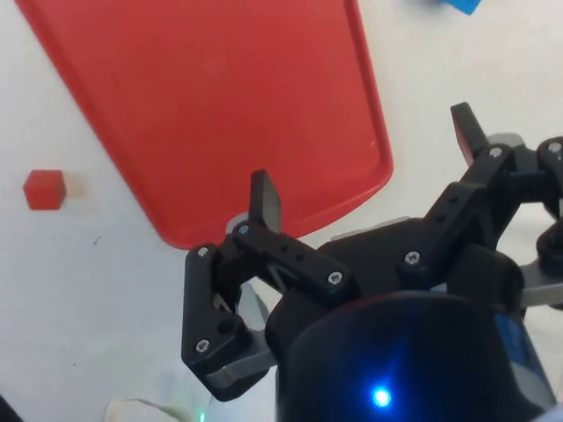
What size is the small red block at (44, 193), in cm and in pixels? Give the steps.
Real size ≈ 3.9 cm
Edges: (44, 170), (44, 209)
Apparent size = 209 − 170 = 39 px
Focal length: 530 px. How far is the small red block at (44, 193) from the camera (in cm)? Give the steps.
Depth = focal length × real size ÷ apparent size = 530 × 3.9 ÷ 39 = 53.0 cm
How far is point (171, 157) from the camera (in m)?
0.531
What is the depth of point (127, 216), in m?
0.572
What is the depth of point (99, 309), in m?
0.651
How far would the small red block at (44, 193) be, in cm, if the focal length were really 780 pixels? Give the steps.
Depth = focal length × real size ÷ apparent size = 780 × 3.9 ÷ 39 = 78.0 cm
